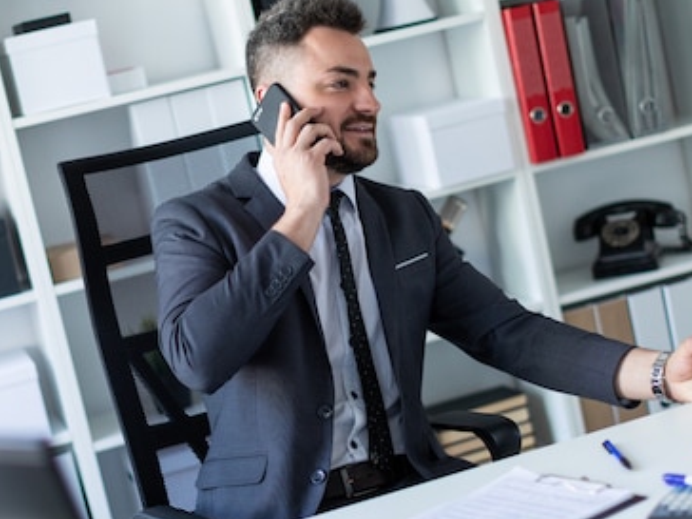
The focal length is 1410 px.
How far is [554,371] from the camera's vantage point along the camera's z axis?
89.1 inches

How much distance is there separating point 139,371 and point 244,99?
117cm

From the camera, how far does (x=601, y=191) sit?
161 inches

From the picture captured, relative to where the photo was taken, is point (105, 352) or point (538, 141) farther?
point (538, 141)

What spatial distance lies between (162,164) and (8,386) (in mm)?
1098

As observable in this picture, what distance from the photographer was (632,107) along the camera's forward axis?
3.76m

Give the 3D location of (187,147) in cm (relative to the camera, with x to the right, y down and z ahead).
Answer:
(-28, -20, 246)

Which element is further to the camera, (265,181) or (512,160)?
(512,160)

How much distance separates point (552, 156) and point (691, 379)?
172cm

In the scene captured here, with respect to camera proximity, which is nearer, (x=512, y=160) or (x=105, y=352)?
(x=105, y=352)

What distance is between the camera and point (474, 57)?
3755mm

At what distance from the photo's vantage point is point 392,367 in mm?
2348

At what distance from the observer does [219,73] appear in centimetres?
341

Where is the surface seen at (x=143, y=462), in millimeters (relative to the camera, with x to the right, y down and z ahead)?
(-343, 345, 2376)

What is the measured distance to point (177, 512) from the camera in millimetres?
2151

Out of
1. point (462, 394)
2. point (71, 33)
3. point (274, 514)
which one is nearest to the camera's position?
point (274, 514)

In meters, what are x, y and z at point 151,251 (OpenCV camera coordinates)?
(-0.34, -0.01, 2.44)

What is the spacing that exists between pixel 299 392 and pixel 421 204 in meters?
0.48

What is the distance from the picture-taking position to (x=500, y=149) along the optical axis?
3.61 m

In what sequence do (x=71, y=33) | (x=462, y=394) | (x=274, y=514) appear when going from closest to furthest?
(x=274, y=514) → (x=71, y=33) → (x=462, y=394)

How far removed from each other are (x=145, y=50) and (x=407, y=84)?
738 millimetres

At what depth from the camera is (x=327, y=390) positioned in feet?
7.43

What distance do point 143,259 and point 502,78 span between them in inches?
58.0
